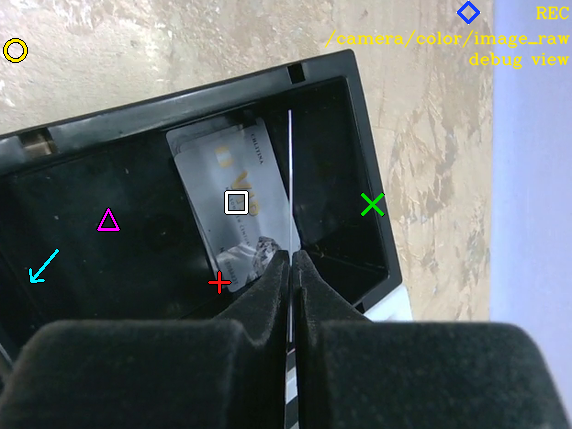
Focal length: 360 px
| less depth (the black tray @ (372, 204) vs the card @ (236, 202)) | black tray |
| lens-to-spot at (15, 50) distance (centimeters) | 15 |
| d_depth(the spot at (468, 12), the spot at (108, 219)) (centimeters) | 15 |
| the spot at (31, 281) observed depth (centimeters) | 16 |
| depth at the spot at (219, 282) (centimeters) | 21 |
